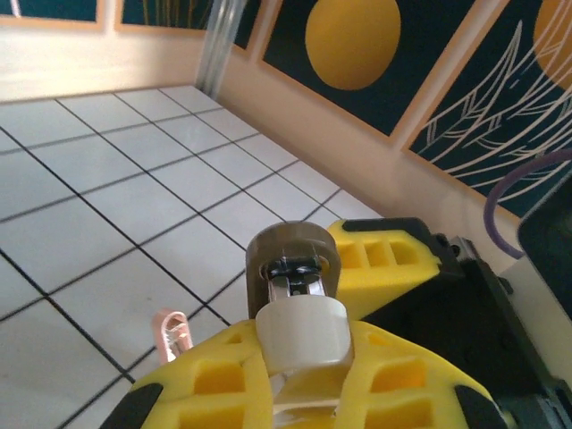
Please identify which of the spot at (90, 267) and the spot at (156, 33) is nearest the camera.
The spot at (90, 267).
Given the spot at (169, 228) and the spot at (57, 346), return the one closer to the camera.
The spot at (57, 346).
Tell me the distance from the camera to the spot at (130, 196).
43.9 cm.
From this vantage point, how far off is the spot at (398, 22)?
59.3 cm.
